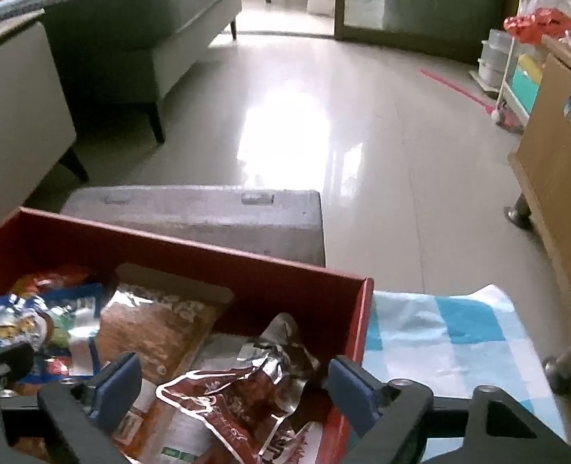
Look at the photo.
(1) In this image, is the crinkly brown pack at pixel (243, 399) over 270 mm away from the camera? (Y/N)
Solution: N.
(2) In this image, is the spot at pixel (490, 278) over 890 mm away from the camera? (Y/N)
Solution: N.
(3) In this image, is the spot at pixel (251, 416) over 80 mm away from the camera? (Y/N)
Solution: Y.
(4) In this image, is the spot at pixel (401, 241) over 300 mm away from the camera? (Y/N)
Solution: Y.
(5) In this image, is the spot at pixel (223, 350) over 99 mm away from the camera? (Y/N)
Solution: Y.
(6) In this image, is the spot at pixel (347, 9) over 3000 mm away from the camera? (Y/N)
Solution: N.
